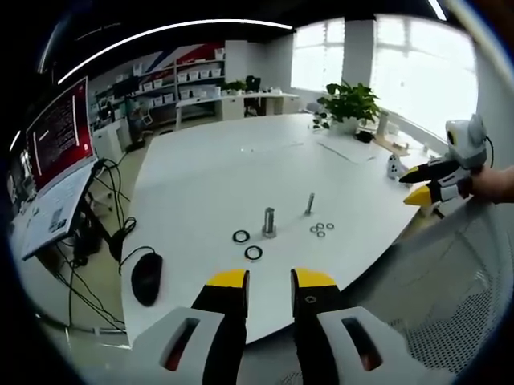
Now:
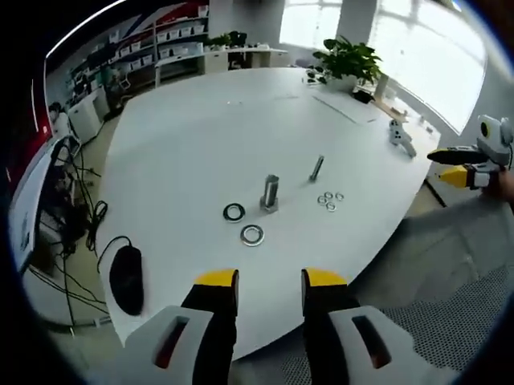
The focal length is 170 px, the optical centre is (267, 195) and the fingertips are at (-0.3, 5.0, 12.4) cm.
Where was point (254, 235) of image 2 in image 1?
[255, 254]
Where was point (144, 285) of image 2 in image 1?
[162, 283]
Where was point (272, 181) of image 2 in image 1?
[269, 211]
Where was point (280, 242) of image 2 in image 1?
[277, 260]
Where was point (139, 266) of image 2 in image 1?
[160, 269]
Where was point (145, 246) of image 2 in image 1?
[167, 256]
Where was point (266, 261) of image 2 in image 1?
[263, 274]
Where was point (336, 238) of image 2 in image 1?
[325, 259]
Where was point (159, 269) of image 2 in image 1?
[176, 274]
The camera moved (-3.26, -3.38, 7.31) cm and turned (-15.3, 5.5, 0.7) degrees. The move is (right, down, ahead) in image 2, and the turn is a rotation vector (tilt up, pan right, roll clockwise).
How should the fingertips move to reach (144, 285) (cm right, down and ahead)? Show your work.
Match in image 1: (162, 283)
Lens distortion: significant, but it mostly cancels in the depth
Without the rotation = (162, 283) rotated by (15.3, -5.5, -0.7) degrees = (151, 236)
Disparity in y = 236 - 285 = -49 px
Pixels from centre = 236 - 195 = 41 px
Depth = (focal length * move down - pixels from centre * move ahead) / disparity = (170 * (-3.38) - 41 * 7.31) / (-49) = (-574.6 - 299.71) / (-49) = -874.31 / (-49) = 17.8 cm
Right of the camera: about -18.7 cm
Down from the camera: about 13.7 cm
From the fingertips = (right, down, depth) - fingertips = (-18.7, 13.7, 17.8) - (-0.3, 5.0, 12.4) = (-18.4, 8.7, 5.4) cm
Between the fingers? no
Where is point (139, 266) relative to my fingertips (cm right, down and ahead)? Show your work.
Match in image 1: (160, 269)
Lens distortion: significant, but it mostly cancels in the depth
Without the rotation = (160, 269) rotated by (15.3, -5.5, -0.7) degrees = (146, 224)
Disparity in y = 224 - 266 = -42 px
Pixels from centre = 224 - 195 = 29 px
Depth = (focal length * move down - pixels from centre * move ahead) / disparity = (170 * (-3.38) - 29 * 7.31) / (-42) = (-574.6 - 211.99) / (-42) = -786.59 / (-42) = 18.7 cm
Right of the camera: about -19.6 cm
Down from the camera: about 11.0 cm
From the fingertips = (right, down, depth) - fingertips = (-19.6, 11.0, 18.7) - (-0.3, 5.0, 12.4) = (-19.3, 6.0, 6.3) cm
Between the fingers? no
